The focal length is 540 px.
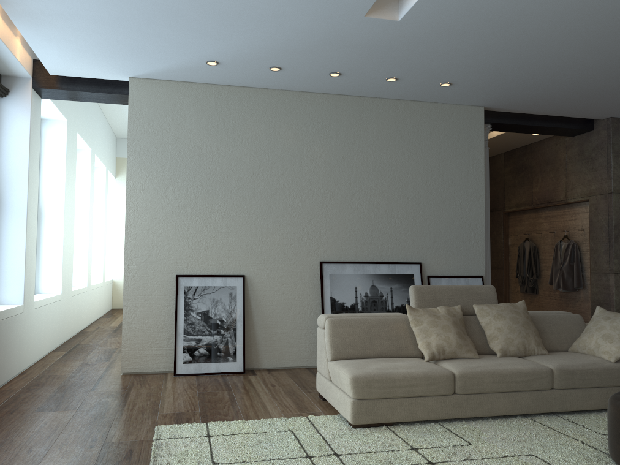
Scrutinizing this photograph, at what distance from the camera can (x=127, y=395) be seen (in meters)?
4.56

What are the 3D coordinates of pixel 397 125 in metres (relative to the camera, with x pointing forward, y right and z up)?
(6.19, 1.00, 1.22)

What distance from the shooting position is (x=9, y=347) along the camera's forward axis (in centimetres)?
504

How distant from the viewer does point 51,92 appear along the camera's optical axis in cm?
576

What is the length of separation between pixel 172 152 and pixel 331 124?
68.6 inches

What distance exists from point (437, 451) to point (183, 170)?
3709mm

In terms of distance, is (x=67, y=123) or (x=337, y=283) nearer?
(x=337, y=283)

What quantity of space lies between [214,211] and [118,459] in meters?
2.98

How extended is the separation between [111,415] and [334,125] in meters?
3.67

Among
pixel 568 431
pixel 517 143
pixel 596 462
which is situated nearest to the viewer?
pixel 596 462

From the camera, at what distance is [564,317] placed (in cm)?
478

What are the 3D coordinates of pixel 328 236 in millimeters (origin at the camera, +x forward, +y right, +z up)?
(5941, 204, -47)

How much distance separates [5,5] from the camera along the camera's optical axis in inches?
157

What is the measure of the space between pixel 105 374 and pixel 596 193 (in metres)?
6.30

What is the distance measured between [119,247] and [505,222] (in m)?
8.42

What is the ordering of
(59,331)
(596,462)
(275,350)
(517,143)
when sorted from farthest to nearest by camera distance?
(517,143) → (59,331) → (275,350) → (596,462)

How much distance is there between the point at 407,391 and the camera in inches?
146

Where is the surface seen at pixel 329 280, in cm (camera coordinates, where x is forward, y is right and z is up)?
(587, 22, -52)

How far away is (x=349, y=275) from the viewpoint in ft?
19.5

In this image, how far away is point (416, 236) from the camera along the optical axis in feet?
20.3

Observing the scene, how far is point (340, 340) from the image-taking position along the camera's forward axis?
4.21 m

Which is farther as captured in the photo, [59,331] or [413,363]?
[59,331]

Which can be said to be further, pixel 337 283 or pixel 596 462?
pixel 337 283
